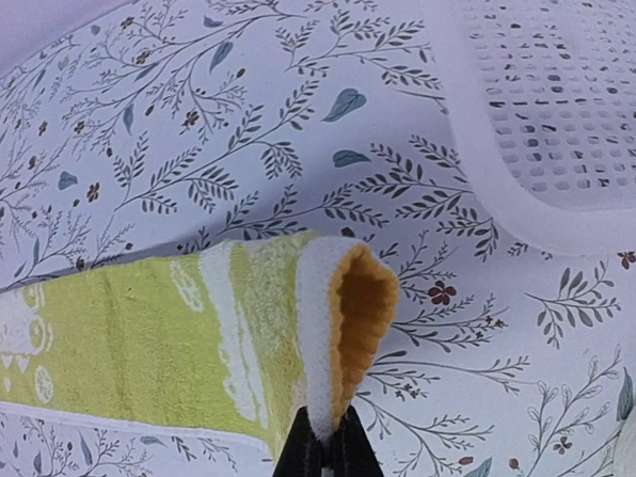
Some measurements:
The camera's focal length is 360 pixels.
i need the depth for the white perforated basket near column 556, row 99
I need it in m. 0.194
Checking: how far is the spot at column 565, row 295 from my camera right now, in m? 0.178
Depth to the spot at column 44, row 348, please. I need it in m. 0.245
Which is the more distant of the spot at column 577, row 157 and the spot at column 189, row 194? spot at column 189, row 194
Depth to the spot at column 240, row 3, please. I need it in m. 0.269
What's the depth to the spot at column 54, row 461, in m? 0.235
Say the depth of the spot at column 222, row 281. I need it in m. 0.207
